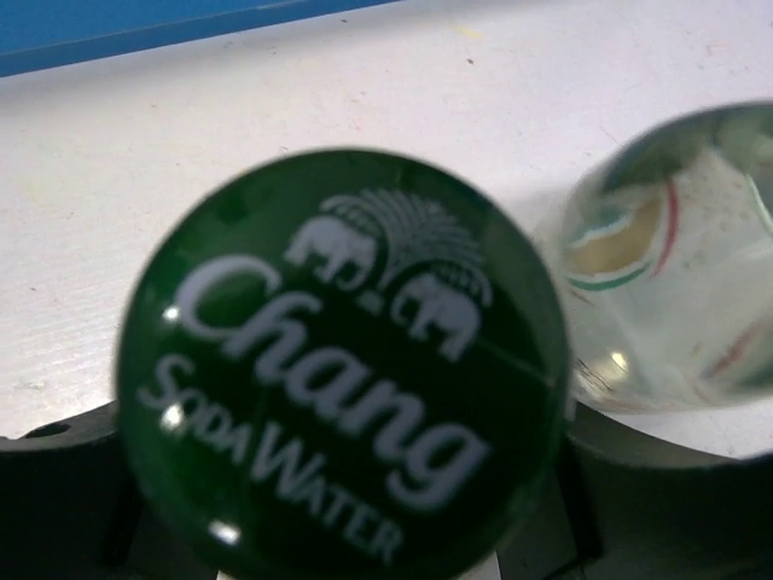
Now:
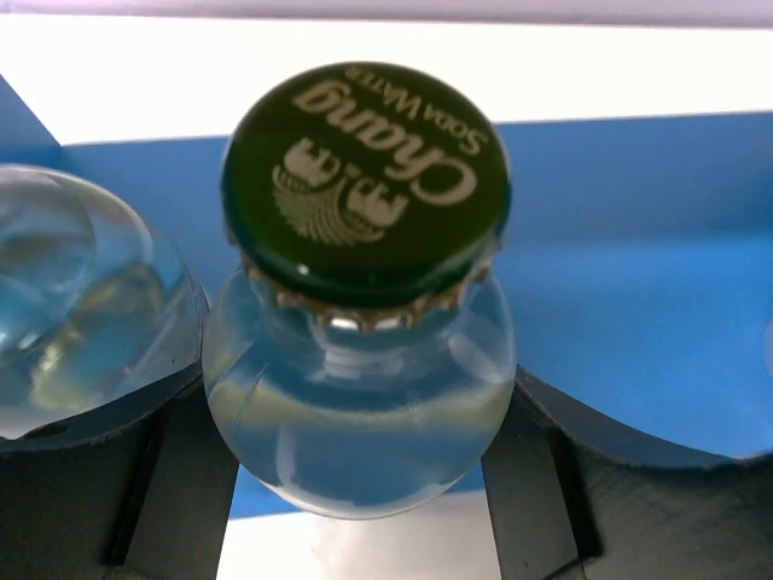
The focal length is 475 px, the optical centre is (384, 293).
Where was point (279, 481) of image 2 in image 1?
out of view
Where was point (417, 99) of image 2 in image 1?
moved
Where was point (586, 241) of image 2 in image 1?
out of view
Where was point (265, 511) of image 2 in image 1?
out of view
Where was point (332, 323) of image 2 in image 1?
out of view
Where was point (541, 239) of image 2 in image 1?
out of view
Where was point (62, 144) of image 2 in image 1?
out of view
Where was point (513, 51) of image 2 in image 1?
out of view
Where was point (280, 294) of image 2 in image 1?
moved
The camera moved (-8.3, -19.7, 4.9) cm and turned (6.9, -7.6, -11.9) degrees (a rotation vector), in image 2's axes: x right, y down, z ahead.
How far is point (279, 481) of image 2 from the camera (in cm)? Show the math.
Match in image 1: out of view, so can't triangulate
Depth: about 9.3 cm
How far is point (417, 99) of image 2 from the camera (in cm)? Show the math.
Match in image 1: it moved, so can't triangulate
Depth: about 7.0 cm
